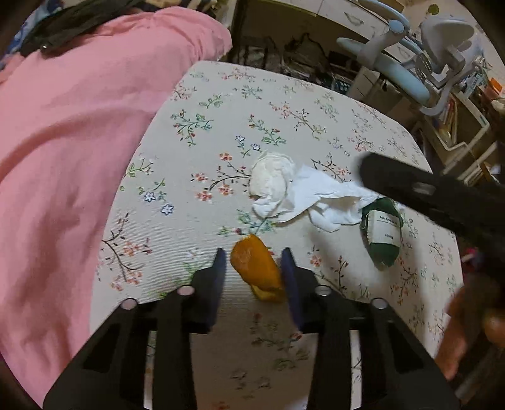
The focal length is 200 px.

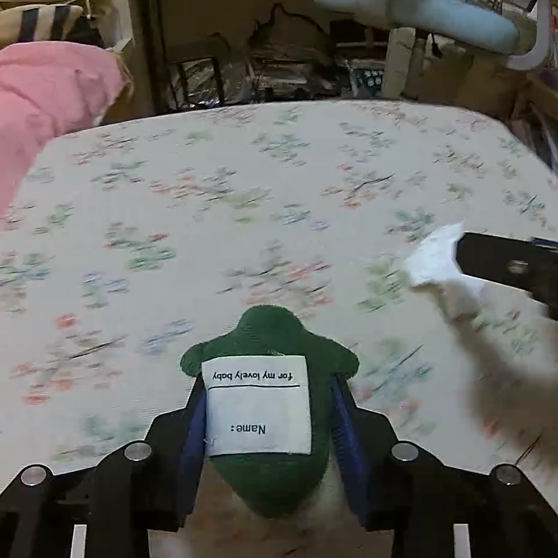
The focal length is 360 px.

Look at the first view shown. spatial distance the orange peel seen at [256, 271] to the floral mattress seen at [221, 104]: 0.19 meters
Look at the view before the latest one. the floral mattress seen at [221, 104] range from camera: 0.20 meters
